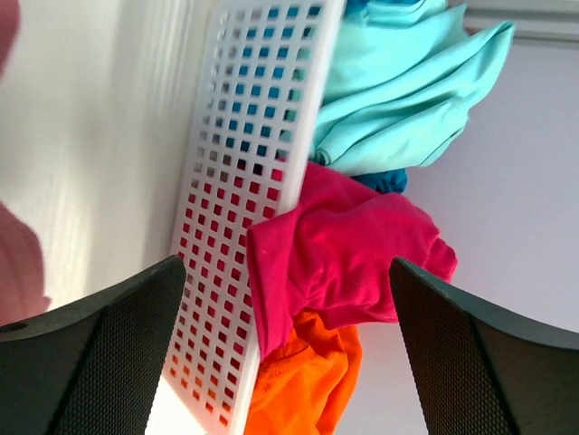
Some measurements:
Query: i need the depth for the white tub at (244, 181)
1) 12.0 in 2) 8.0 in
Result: 2)
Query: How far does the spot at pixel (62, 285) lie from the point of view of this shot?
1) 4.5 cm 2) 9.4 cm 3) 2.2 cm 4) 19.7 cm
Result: 4)
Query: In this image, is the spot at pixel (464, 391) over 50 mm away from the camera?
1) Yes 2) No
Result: 1)
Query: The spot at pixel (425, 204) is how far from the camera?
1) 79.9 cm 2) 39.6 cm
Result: 2)
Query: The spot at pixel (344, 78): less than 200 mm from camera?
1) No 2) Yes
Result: 1)
